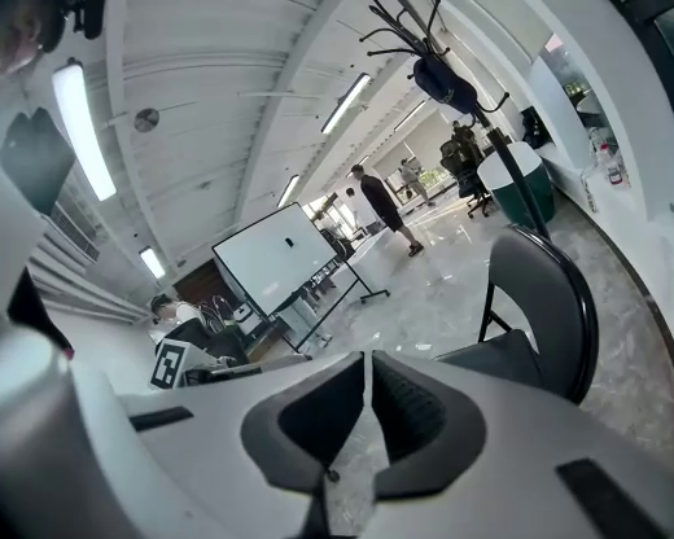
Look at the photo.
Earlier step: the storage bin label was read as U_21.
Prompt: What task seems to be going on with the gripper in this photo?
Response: Moving through a room, holding nothing

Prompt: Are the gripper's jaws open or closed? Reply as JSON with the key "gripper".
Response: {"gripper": "closed"}

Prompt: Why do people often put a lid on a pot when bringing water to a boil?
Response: A lid traps heat and steam, so the water boils sooner.

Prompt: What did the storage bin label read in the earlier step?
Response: The storage bin label read U_21.

Prompt: What's the additional depth of the point at (309, 158) compared with the chair seen at (539, 307)? Use m. No need to be exact.
Response: 4.0 metres.

Prompt: How far is the point at (309, 143) from me, looking through this camera? Use m. No need to be exact.
Response: 3.6 metres.

Prompt: Give me the range from the camera to the point at (336, 253). Use m. No need to be exact.
Response: 2.6 metres.

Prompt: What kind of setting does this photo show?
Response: An indoor office or workshop space

